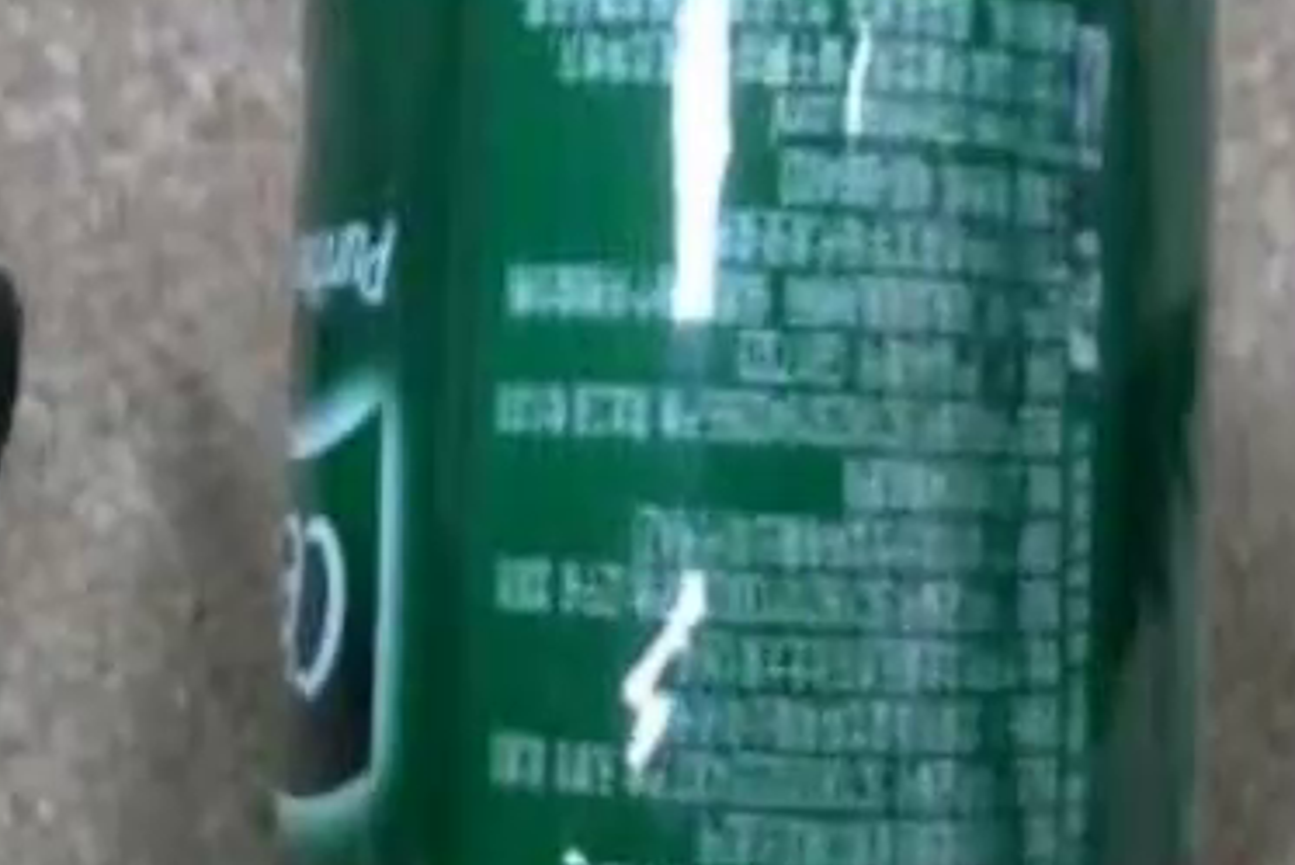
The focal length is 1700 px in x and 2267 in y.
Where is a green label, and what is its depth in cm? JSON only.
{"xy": [751, 220], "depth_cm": 9.1}
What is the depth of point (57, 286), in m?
0.150
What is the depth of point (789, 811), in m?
0.089
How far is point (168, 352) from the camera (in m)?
0.150
